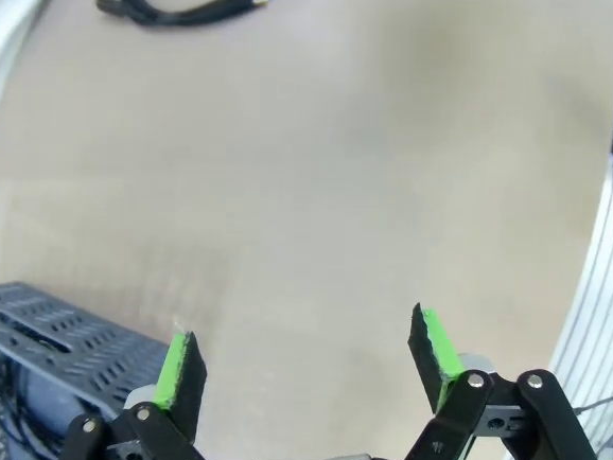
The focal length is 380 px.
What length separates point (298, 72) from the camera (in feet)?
0.937

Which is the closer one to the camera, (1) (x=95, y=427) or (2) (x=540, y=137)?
(1) (x=95, y=427)

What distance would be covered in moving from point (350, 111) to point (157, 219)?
0.568ft

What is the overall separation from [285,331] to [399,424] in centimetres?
12.7

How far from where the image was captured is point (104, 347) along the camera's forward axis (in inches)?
9.48

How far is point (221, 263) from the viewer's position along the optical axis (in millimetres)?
290

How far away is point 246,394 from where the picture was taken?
0.955 ft

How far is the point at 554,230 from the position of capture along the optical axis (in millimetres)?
284

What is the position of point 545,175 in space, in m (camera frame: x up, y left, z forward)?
(0.047, -0.204, 0.283)

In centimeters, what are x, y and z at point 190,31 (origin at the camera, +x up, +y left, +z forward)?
(16.9, 9.9, 28.7)

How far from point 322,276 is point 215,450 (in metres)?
0.184

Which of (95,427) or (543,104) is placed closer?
(95,427)

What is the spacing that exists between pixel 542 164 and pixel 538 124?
36mm

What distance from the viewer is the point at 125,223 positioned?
291 mm

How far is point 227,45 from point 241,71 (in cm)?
2.8

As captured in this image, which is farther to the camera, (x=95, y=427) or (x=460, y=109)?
(x=460, y=109)

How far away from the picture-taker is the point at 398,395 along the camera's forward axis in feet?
0.948

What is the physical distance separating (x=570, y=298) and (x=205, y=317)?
1.036 ft

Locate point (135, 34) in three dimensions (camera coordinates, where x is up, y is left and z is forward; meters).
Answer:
(0.174, 0.152, 0.288)

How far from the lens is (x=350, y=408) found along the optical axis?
29.0cm

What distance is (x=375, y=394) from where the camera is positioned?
28.9 cm
